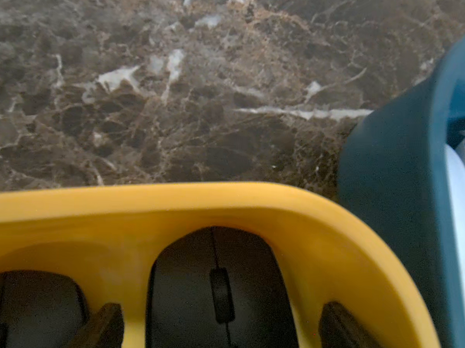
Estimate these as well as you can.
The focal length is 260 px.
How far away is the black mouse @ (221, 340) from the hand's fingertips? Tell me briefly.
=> 0.007 metres, roughly.
